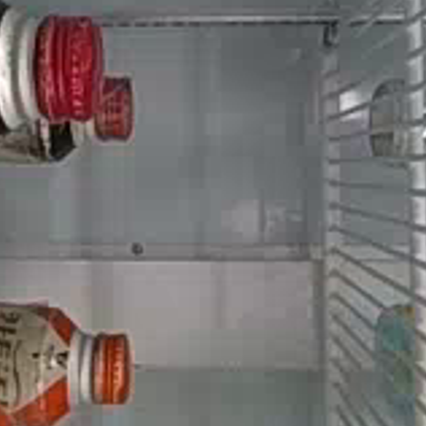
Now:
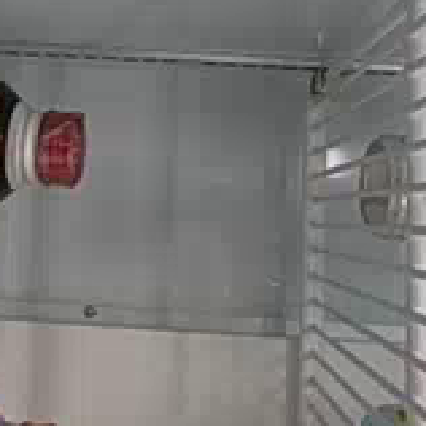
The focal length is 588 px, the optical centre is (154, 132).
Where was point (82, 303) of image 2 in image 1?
[130, 242]
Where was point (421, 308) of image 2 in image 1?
[421, 220]
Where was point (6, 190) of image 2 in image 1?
[70, 146]
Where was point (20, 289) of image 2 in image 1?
[77, 233]
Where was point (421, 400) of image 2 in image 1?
[423, 291]
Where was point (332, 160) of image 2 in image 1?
[345, 103]
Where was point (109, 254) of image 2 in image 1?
[151, 198]
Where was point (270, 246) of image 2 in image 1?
[294, 183]
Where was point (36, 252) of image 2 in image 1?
[87, 200]
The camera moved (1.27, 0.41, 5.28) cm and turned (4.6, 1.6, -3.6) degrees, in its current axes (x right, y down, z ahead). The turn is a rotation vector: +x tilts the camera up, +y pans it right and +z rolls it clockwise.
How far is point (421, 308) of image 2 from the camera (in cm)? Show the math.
Same point in image 1: (421, 220)
Lens distortion: small
Corrected for the turn = (421, 220) rotated by (-4.6, -1.6, 3.6) degrees = (398, 284)
Shift in y = 284 - 308 = -24 px
Pixels from centre = 284 - 132 = 152 px
Depth = (focal length * move down - pixels from centre * move ahead) / shift = (588 * 0.41 - 152 * 5.28) / (-24) = (241.08 - 802.56) / (-24) = -561.48 / (-24) = 23.4 cm
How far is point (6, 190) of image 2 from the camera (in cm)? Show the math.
Same point in image 1: (70, 146)
Lens distortion: small
Corrected for the turn = (70, 146) rotated by (-4.6, -1.6, 3.6) degrees = (51, 188)
Shift in x = 51 - 6 = 45 px
Pixels from centre = 51 - 154 = -103 px
Depth = (focal length * move right - pixels from centre * move ahead) / shift = (588 * 1.27 - (-103) * 5.28) / 45 = (746.76 - (-543.84)) / 45 = 1290.6 / 45 = 28.7 cm
